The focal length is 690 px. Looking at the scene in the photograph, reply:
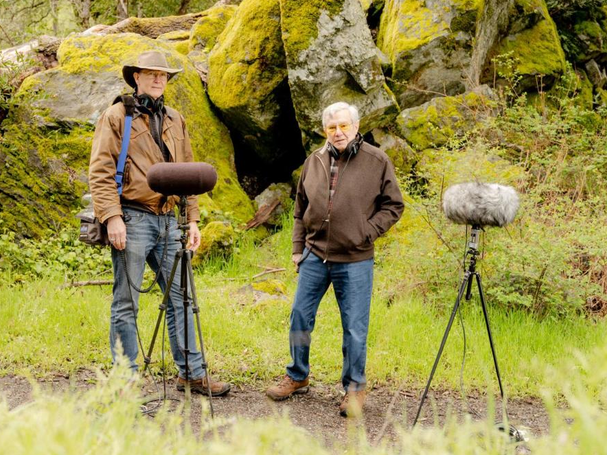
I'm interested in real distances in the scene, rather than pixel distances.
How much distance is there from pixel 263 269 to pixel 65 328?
275 cm

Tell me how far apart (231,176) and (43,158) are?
8.05 feet

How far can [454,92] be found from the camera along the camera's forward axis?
1005 cm

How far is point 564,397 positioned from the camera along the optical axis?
205 inches

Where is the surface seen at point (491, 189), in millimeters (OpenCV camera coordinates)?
(1236, -253, 4511)

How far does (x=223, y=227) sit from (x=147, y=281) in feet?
4.31

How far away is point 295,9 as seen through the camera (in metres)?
8.80

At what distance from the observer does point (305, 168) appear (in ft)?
16.5

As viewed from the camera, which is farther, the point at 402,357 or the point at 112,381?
the point at 402,357

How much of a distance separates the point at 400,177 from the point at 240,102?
2.37m

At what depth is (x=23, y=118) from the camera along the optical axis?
8.38 metres

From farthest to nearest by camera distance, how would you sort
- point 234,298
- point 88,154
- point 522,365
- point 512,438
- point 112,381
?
1. point 88,154
2. point 234,298
3. point 522,365
4. point 512,438
5. point 112,381

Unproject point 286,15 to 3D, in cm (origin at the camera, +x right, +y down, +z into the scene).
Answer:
(-22, -272, 883)

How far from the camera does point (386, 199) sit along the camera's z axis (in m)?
4.89

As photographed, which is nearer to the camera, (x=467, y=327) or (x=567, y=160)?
(x=467, y=327)

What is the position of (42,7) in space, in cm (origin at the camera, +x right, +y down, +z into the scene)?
(-702, -592, 1858)

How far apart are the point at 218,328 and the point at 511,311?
2.79m

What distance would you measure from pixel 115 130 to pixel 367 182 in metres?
1.75

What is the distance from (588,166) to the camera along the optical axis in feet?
28.4

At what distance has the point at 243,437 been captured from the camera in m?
2.22

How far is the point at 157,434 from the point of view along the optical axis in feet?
8.32

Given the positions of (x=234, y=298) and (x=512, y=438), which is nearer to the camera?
(x=512, y=438)

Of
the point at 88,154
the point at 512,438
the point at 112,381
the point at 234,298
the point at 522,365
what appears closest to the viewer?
the point at 112,381
